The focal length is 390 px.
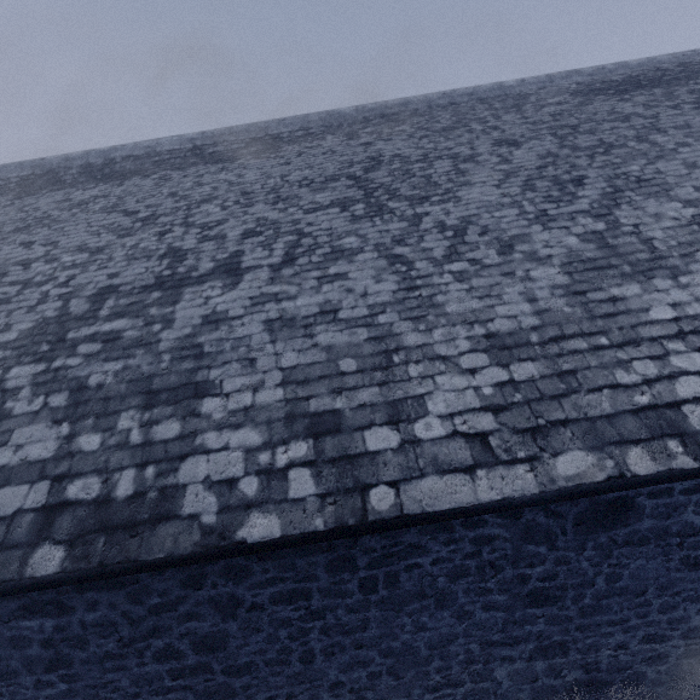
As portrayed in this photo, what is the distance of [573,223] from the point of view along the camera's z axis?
586 cm

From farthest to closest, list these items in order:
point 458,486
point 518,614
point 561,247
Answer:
point 561,247, point 518,614, point 458,486

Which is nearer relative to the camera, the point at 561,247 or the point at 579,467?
the point at 579,467

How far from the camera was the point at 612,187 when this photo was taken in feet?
20.7

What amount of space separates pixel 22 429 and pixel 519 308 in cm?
619

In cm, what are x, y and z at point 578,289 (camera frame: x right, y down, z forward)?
(297, -79, 507)

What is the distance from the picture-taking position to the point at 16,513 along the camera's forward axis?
3906mm

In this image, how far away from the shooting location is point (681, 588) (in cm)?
407

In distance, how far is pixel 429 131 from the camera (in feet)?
27.3

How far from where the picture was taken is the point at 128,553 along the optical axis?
3571mm

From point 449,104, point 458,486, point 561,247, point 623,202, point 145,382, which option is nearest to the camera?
point 458,486

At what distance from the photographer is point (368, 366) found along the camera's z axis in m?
4.62

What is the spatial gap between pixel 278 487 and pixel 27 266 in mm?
6362

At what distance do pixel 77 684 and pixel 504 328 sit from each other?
19.8ft

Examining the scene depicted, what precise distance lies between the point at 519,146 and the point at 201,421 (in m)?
7.47

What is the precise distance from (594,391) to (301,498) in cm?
328

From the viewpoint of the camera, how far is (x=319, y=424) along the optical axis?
4222mm

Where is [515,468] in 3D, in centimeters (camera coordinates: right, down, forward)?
(160, 114, 376)

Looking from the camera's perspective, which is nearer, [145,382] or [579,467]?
[579,467]

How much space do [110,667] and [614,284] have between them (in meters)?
7.24

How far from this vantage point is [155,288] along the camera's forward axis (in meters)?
5.90

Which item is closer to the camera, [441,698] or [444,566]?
[444,566]

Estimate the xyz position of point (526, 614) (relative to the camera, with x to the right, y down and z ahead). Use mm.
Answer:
(1822, 2736, 4041)
